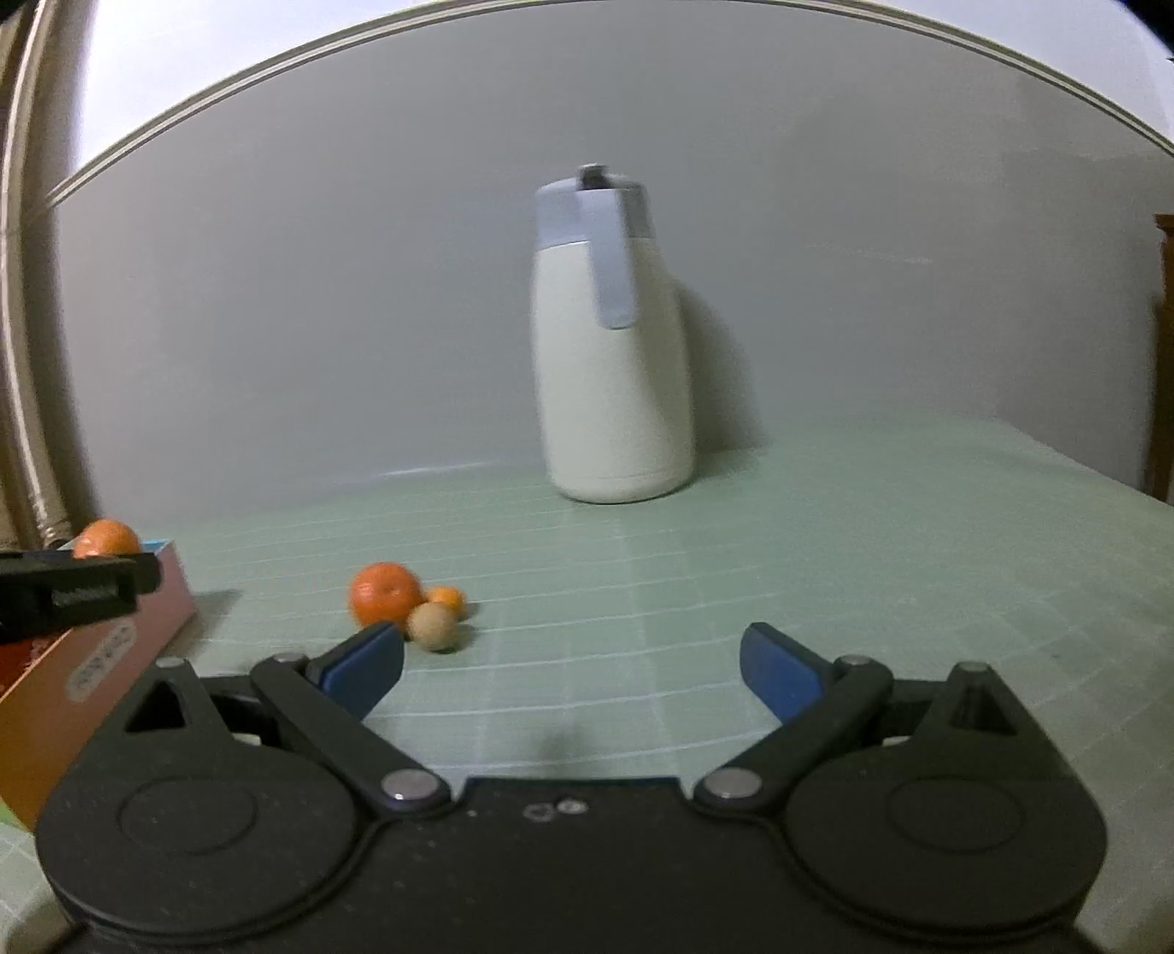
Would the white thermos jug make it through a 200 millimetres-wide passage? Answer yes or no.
yes

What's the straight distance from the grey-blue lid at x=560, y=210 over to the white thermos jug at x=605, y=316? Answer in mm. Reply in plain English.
The estimated distance from the white thermos jug at x=605, y=316 to the grey-blue lid at x=560, y=210 is 116 millimetres.

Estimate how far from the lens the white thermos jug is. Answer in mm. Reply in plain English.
From where the picture was taken, the white thermos jug is about 363 millimetres away.

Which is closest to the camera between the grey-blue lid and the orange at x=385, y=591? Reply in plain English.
Of the grey-blue lid and the orange at x=385, y=591, the shallower in depth is the orange.

